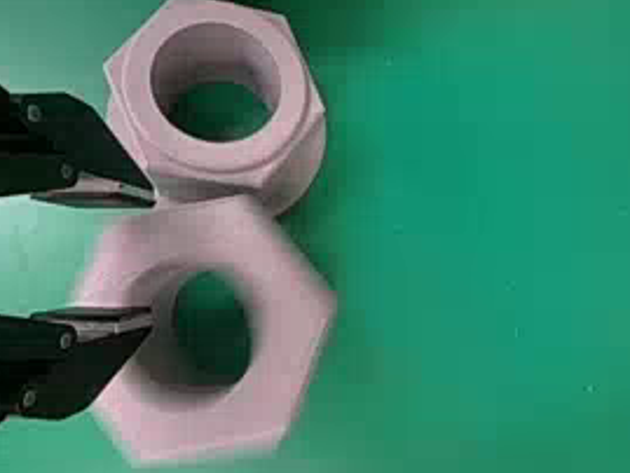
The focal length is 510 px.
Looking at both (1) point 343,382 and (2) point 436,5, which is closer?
(1) point 343,382

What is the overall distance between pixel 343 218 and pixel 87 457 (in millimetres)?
172

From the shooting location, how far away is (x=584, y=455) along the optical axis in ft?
0.872

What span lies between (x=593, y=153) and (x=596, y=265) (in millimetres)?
67

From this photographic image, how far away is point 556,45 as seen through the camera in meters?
0.292

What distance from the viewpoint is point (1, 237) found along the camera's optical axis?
0.257 meters

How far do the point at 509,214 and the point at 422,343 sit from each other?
3.45 inches

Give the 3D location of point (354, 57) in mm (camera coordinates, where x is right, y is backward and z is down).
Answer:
(22, -279, -97)

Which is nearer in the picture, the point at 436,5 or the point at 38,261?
the point at 38,261

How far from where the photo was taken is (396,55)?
11.05 inches

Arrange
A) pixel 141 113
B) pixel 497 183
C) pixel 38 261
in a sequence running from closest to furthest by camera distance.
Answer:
1. pixel 141 113
2. pixel 38 261
3. pixel 497 183

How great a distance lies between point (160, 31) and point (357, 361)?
0.177 metres

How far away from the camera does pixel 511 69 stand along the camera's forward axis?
287mm

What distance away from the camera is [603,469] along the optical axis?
0.872ft

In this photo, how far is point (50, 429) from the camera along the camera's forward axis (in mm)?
249

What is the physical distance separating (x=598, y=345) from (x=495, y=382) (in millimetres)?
67

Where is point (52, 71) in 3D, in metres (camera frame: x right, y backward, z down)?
(-0.126, -0.258, -0.080)

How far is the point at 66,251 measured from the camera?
26.0 cm

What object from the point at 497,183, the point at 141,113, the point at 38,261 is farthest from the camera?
the point at 497,183

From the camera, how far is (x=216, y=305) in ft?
0.887

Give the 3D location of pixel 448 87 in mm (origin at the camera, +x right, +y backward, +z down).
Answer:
(75, -281, -83)

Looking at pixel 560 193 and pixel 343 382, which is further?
pixel 560 193

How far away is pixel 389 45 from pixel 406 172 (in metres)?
0.071
